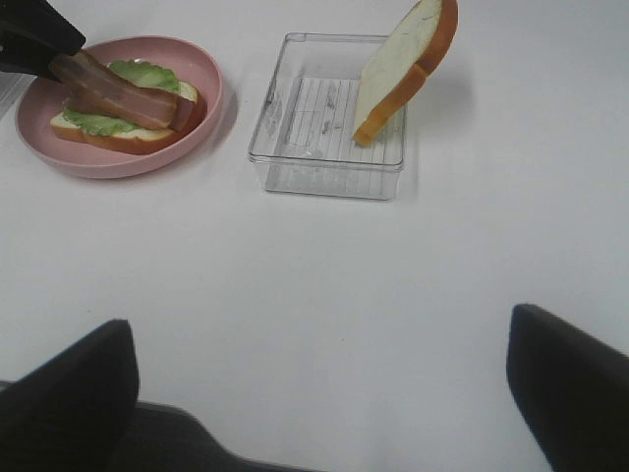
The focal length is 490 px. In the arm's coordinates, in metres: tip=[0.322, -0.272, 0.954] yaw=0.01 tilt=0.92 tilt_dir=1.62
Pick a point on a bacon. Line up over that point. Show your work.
Bacon: at (105, 93)
Going straight down, the gripper lands at: (326, 455)
Gap right in the image: about -0.206 m
Gap up in the image: about 0.319 m
Image right, in the arm's axes = (cos(yaw), sin(yaw)) = (cos(0.01), sin(0.01)) = (1.000, 0.010)
Image up, in the arm's axes = (-sin(yaw), cos(yaw)) = (-0.010, 1.000)
Move = gap right * image right + gap up * image up = -0.206 * (1.000, 0.010) + 0.319 * (-0.010, 1.000) = (-0.209, 0.317) m
New position = tip + move = (0.322, -0.272) + (-0.209, 0.317) = (0.113, 0.045) m
Length of the move = sqrt((-0.209)^2 + 0.317^2) = 0.380 m
Lined up already (within 0.02 m)? 0.380 >= 0.02, so no
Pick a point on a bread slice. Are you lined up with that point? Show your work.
Bread slice: at (411, 53)
Going straight down, the gripper lands at: (326, 455)
Gap right in the image: about 0.080 m
Gap up in the image: about 0.301 m
Image right, in the arm's axes = (cos(yaw), sin(yaw)) = (cos(0.01), sin(0.01)) = (1.000, 0.010)
Image up, in the arm's axes = (-sin(yaw), cos(yaw)) = (-0.010, 1.000)
Move = gap right * image right + gap up * image up = 0.080 * (1.000, 0.010) + 0.301 * (-0.010, 1.000) = (0.077, 0.302) m
New position = tip + move = (0.322, -0.272) + (0.077, 0.302) = (0.399, 0.030) m
Length of the move = sqrt(0.077^2 + 0.302^2) = 0.312 m
Lined up (within 0.02 m)? 0.312 >= 0.02, so no
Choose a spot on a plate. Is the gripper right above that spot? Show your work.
Plate: at (80, 159)
Going straight down, the gripper lands at: (326, 455)
Gap right in the image: about -0.232 m
Gap up in the image: about 0.266 m
Image right, in the arm's axes = (cos(yaw), sin(yaw)) = (cos(0.01), sin(0.01)) = (1.000, 0.010)
Image up, in the arm's axes = (-sin(yaw), cos(yaw)) = (-0.010, 1.000)
Move = gap right * image right + gap up * image up = -0.232 * (1.000, 0.010) + 0.266 * (-0.010, 1.000) = (-0.235, 0.264) m
New position = tip + move = (0.322, -0.272) + (-0.235, 0.264) = (0.087, -0.008) m
Length of the move = sqrt((-0.235)^2 + 0.264^2) = 0.353 m
Lined up (within 0.02 m)? 0.353 >= 0.02, so no
